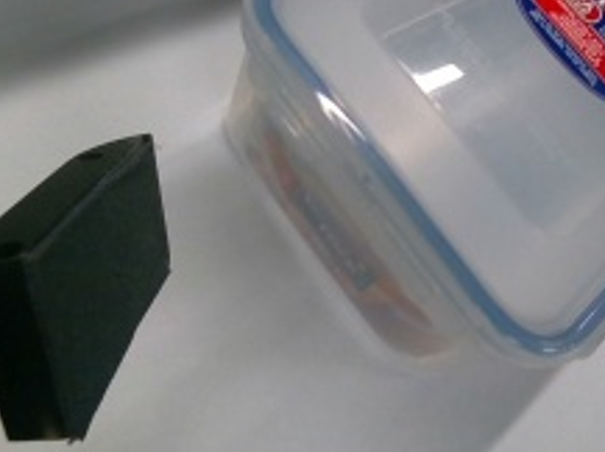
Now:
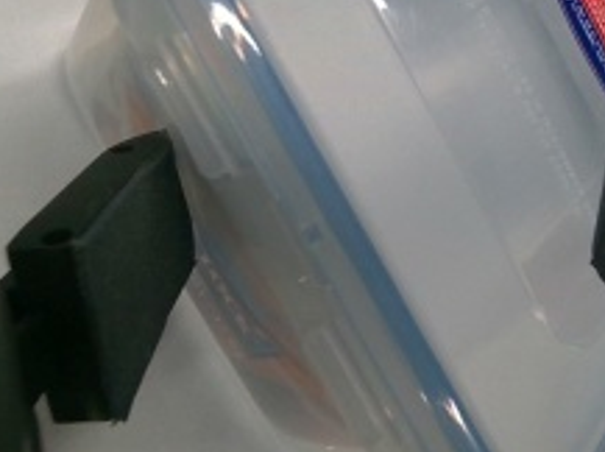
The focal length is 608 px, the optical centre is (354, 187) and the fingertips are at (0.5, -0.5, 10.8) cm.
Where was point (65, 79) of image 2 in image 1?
[227, 136]
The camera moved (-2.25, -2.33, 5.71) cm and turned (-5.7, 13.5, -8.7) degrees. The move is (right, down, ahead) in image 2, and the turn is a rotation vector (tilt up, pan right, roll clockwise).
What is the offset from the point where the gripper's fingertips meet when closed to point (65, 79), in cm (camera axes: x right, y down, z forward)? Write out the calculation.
In image 1: (227, 136)
Lens distortion: small
Without the rotation = (227, 136) rotated by (5.7, -13.5, 8.7) degrees = (79, 35)
Disparity in y = 35 − 79 = -44 px
Pixels from centre = 35 − 187 = -152 px
Depth = (focal length × move down − pixels from centre × move ahead) ÷ disparity = (608 × (-2.33) − (-152) × 5.71) ÷ (-44) = (-1416.64 − (-867.92)) ÷ (-44) = -548.72 ÷ (-44) = 12.5 cm
Right of the camera = (x − centre x) × depth ÷ focal length = (65 − 354) × 12.5 ÷ 608 = -5.9 cm
Down from the camera = (y − centre y) × depth ÷ focal length = (79 − 187) × 12.5 ÷ 608 = -2.2 cm
From the fingertips = (right, down, depth) − fingertips = (-5.9, -2.2, 12.5) − (0.5, -0.5, 10.8) = (-6.4, -1.7, 1.7) cm
Between the fingers? no
